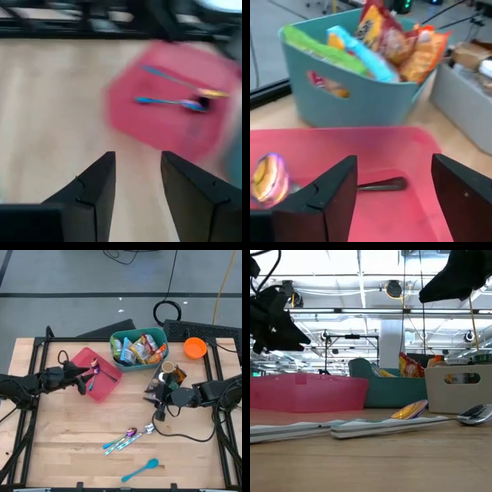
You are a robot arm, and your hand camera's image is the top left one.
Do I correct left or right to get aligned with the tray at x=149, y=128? Right, no doubt.
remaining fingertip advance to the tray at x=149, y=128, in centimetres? Close to 20.7 centimetres.
